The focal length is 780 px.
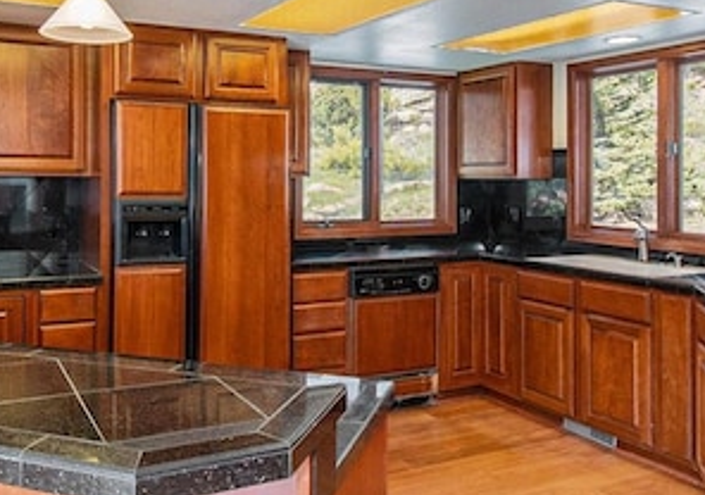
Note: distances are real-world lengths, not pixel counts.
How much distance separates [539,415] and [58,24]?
11.8ft

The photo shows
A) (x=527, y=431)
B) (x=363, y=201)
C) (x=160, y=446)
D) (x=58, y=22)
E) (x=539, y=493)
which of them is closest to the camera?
(x=160, y=446)

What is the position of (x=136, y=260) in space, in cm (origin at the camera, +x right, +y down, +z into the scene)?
(-101, 6, 356)

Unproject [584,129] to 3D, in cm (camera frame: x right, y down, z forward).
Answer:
(136, -71, 474)

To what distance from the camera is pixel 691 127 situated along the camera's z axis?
13.7 ft

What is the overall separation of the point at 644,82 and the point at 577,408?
1828 mm

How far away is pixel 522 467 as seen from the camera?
3.66 meters

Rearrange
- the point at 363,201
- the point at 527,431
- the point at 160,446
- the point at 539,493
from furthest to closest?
the point at 363,201 > the point at 527,431 > the point at 539,493 > the point at 160,446

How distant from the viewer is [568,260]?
4.40m

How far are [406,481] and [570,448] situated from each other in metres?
0.98

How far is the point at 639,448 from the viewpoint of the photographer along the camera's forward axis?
3.78 meters

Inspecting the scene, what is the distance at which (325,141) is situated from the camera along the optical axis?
483cm

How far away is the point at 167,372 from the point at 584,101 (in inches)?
153

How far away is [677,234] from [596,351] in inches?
32.3

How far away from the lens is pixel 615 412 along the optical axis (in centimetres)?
385

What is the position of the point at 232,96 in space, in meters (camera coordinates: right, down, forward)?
(-0.60, -0.75, 3.79)

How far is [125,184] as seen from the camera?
3.52 m

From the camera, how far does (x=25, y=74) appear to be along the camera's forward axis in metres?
3.53

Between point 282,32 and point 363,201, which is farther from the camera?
point 363,201

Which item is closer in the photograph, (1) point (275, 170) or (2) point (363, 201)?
(1) point (275, 170)

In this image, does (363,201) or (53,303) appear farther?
(363,201)

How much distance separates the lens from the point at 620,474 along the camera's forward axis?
3608 mm

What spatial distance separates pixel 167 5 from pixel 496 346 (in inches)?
105
